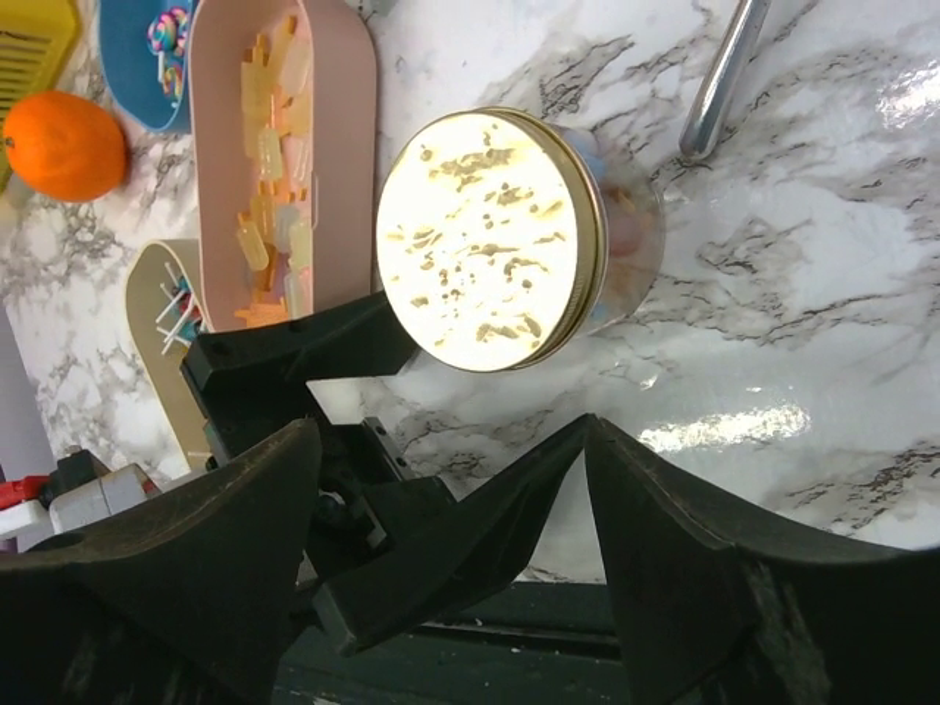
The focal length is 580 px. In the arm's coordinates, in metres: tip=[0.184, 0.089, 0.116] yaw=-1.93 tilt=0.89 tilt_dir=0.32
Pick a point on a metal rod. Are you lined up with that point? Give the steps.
Metal rod: at (713, 102)
Spot straight below the gripper: (621, 357)
Gap right in the image ~ 0.034 m
Gap up in the image ~ 0.090 m
Image right, in the arm's axes = (cos(yaw), sin(yaw)) = (cos(-1.93), sin(-1.93)) = (-0.352, -0.936)
Image up, in the arm's axes = (-sin(yaw), cos(yaw)) = (0.936, -0.352)
Move = gap right * image right + gap up * image up = 0.034 * (-0.352, -0.936) + 0.090 * (0.936, -0.352) = (0.072, -0.064) m
New position = tip + move = (0.184, 0.089) + (0.072, -0.064) = (0.256, 0.025) m
Length of the move = sqrt(0.072**2 + (-0.064)**2) = 0.096 m
Lined up (within 0.02 m)? 0.096 >= 0.02, so no
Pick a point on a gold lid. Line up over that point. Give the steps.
Gold lid: at (488, 228)
Spot straight below the gripper: (621, 357)
Gap right in the image ~ -0.016 m
Gap up in the image ~ 0.052 m
Image right, in the arm's axes = (cos(yaw), sin(yaw)) = (cos(-1.93), sin(-1.93)) = (-0.352, -0.936)
Image up, in the arm's axes = (-sin(yaw), cos(yaw)) = (0.936, -0.352)
Move = gap right * image right + gap up * image up = -0.016 * (-0.352, -0.936) + 0.052 * (0.936, -0.352) = (0.054, -0.003) m
New position = tip + move = (0.184, 0.089) + (0.054, -0.003) = (0.238, 0.086) m
Length of the move = sqrt(0.054**2 + (-0.003)**2) = 0.054 m
Lined up before the move (within 0.02 m)? 0.054 >= 0.02, so no
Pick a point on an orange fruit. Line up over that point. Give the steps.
Orange fruit: at (63, 143)
Spot straight below the gripper: (621, 357)
Gap right in the image ~ -0.385 m
Gap up in the image ~ 0.111 m
Image right, in the arm's axes = (cos(yaw), sin(yaw)) = (cos(-1.93), sin(-1.93)) = (-0.352, -0.936)
Image up, in the arm's axes = (-sin(yaw), cos(yaw)) = (0.936, -0.352)
Move = gap right * image right + gap up * image up = -0.385 * (-0.352, -0.936) + 0.111 * (0.936, -0.352) = (0.239, 0.321) m
New position = tip + move = (0.184, 0.089) + (0.239, 0.321) = (0.423, 0.410) m
Length of the move = sqrt(0.239**2 + 0.321**2) = 0.400 m
Lined up before the move (within 0.02 m)? 0.400 >= 0.02, so no
